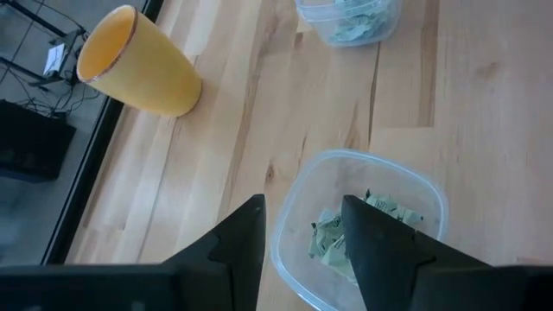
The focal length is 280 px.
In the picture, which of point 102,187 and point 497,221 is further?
point 102,187

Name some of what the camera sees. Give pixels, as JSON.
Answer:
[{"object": "tub", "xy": [298, 185]}]

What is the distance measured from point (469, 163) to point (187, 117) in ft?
0.923

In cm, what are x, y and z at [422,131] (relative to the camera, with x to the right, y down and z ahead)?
(10.3, -1.9, 20.0)

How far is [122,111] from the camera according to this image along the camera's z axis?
405 millimetres

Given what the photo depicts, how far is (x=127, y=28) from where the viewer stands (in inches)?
10.90

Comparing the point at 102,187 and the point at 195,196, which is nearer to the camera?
the point at 195,196

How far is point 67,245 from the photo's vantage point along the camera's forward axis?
1.157 feet

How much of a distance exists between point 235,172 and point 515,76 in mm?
227

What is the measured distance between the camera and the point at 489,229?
0.164 meters

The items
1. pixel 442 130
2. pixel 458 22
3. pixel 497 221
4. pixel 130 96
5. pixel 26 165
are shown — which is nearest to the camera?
pixel 497 221

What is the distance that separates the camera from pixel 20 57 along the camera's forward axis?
2972 millimetres

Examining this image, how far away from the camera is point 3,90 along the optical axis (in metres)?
2.713

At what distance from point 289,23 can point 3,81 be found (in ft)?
12.184

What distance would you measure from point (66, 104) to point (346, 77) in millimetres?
3181

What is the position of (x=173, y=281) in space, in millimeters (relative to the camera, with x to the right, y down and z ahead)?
(-13, 15, 35)

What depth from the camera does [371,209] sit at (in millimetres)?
90

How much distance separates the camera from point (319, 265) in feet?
0.661
